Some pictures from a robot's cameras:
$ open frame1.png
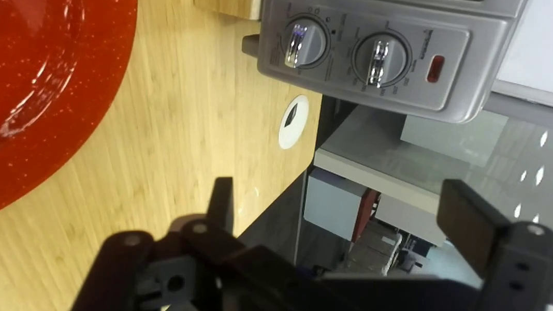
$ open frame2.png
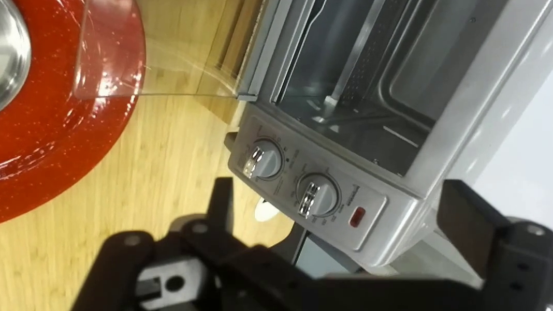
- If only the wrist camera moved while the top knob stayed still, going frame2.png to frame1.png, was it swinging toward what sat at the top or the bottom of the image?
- The bottom.
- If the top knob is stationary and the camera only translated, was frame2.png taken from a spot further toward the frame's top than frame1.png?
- Yes.
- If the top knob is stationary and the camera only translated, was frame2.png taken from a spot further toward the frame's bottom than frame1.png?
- No.
